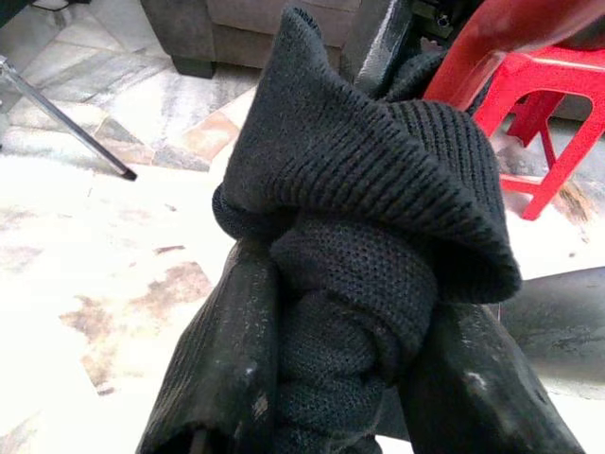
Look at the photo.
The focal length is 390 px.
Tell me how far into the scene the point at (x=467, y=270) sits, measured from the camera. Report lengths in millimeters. 63 mm.
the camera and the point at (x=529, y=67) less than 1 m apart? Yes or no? Yes.
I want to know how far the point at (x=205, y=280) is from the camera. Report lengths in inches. 35.1 in.
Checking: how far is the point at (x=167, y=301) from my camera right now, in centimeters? 85.8 cm.
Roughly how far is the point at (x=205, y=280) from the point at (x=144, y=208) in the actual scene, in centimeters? 27.2 cm.
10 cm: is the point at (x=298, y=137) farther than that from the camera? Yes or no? No.
